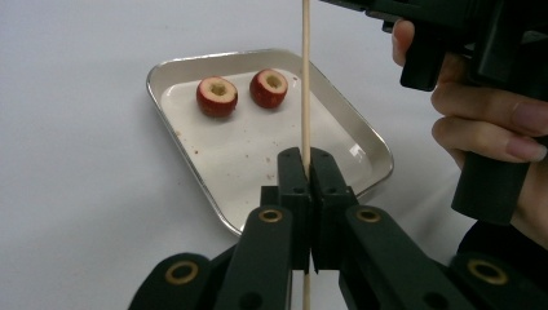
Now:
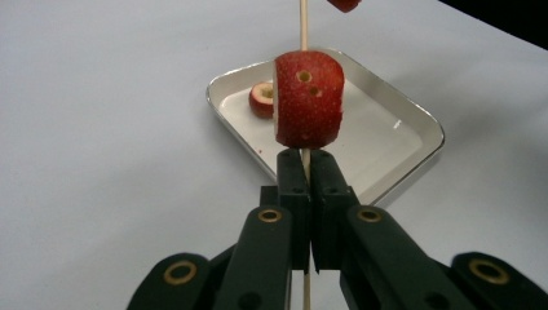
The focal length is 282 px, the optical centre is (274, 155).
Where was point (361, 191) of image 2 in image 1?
hidden
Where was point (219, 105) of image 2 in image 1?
[162, 93]
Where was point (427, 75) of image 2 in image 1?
[390, 100]
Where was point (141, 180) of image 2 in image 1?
[42, 165]
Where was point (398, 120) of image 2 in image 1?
[355, 144]
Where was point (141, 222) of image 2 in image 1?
[27, 218]
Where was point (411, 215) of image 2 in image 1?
hidden
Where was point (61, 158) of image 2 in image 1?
out of view
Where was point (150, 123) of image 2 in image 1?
[73, 99]
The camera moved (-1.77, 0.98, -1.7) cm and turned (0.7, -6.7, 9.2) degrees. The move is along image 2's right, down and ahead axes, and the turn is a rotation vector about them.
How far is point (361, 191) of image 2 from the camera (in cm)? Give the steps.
In image 1: hidden, so can't triangulate
Estimated depth: about 19.2 cm
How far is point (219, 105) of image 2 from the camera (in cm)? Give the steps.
In image 1: (162, 93)
Lens distortion: small
Without the rotation = (162, 93) rotated by (-0.7, 6.7, -9.2) degrees = (191, 114)
Shift in x = 191 - 219 = -28 px
Pixels from centre = 191 - 274 = -83 px
Depth = (focal length * move right - pixels from centre * move ahead) / shift = (282 * (-1.77) - (-83) * (-1.7)) / (-28) = (-499.14 - 141.1) / (-28) = -640.24 / (-28) = 22.9 cm
